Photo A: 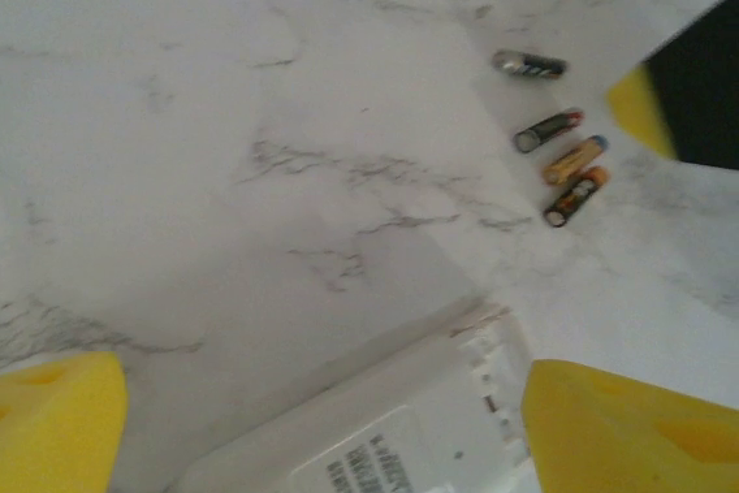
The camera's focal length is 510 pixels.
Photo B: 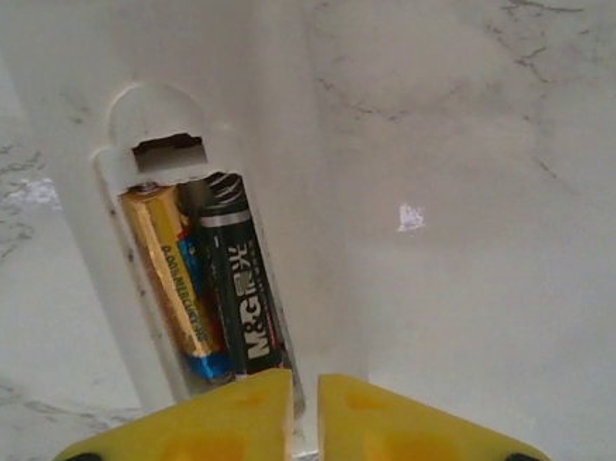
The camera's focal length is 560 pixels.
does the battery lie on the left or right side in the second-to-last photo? right
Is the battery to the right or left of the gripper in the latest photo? left
